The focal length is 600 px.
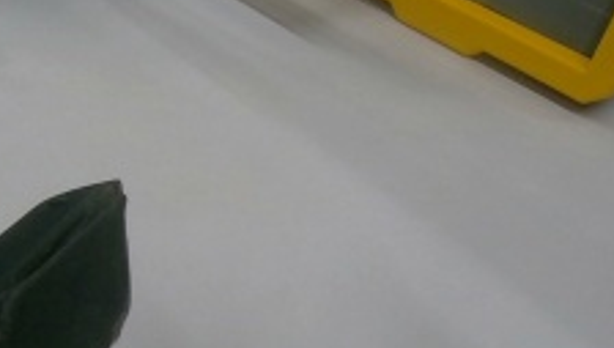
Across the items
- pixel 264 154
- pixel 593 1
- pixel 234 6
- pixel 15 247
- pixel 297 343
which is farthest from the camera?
pixel 234 6

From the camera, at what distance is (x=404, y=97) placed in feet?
0.938

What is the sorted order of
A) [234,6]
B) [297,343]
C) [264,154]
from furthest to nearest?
[234,6] → [264,154] → [297,343]

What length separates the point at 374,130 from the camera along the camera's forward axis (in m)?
0.261

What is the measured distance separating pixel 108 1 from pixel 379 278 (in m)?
0.215

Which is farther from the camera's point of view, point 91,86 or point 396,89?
point 396,89

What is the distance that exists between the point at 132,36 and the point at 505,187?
0.614 ft

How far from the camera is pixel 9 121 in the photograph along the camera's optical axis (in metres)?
0.231

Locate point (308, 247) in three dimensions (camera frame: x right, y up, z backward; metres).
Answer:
(0.001, -0.025, -0.203)

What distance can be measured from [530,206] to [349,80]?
0.105 meters

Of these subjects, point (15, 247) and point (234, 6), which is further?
point (234, 6)

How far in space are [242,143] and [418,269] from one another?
0.286 feet

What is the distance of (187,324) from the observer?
0.173m

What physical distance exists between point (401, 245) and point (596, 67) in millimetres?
144

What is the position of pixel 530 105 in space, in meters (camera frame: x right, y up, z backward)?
(0.112, 0.034, -0.297)

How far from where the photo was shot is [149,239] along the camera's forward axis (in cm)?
19.6

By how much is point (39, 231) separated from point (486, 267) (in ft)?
0.543

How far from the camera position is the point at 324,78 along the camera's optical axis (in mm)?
288

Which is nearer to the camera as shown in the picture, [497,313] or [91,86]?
[497,313]

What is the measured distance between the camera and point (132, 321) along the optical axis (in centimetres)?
17.1

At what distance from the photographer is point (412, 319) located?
186 mm

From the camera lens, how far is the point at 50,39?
279 mm

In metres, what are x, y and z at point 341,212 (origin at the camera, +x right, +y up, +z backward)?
(0.013, -0.014, -0.219)
